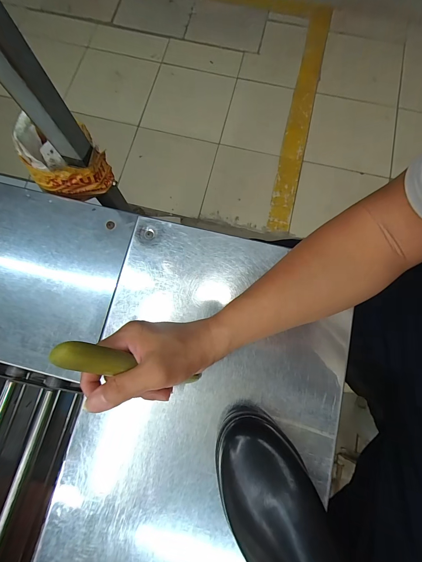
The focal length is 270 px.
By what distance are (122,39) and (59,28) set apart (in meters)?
0.27

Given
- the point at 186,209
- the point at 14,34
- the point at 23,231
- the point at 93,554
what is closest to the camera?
the point at 14,34

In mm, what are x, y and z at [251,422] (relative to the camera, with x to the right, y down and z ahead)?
(43, 150, 280)

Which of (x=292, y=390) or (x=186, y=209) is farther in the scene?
(x=186, y=209)

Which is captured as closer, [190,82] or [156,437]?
[156,437]

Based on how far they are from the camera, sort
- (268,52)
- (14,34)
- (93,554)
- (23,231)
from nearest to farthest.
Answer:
(14,34), (93,554), (23,231), (268,52)

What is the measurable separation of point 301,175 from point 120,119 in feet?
2.88

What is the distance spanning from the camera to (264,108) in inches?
50.87

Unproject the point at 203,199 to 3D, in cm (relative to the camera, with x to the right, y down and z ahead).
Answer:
(-3.6, -36.8, 118.8)

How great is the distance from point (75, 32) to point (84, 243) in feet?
4.84

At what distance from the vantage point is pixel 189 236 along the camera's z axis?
0.35 metres

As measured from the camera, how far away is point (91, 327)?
1.097 ft

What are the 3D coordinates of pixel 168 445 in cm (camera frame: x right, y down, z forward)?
(-4.9, 19.1, 30.7)

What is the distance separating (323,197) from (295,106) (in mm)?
493

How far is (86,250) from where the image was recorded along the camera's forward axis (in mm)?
356

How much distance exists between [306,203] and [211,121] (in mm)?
640

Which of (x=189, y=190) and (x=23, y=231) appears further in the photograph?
(x=189, y=190)

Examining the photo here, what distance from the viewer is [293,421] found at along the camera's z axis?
1.017 feet

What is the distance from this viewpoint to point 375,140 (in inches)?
48.15

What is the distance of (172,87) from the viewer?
1301 millimetres

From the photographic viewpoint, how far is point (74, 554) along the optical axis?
0.28m

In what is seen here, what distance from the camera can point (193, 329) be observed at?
27.0 cm

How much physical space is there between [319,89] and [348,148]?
0.33 m
